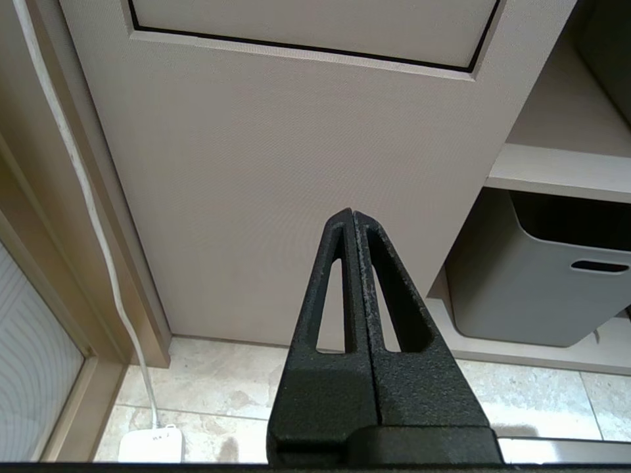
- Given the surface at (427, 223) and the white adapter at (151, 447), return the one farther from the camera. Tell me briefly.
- The white adapter at (151, 447), by depth.
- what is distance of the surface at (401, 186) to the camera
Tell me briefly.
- 47.9 centimeters from the camera.
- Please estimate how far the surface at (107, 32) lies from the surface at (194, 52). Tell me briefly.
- 7.3 centimeters
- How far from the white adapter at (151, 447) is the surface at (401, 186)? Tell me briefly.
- Just about 54.8 centimeters.
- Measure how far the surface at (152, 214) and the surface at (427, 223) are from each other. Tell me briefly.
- Estimated: 34.0 centimeters.
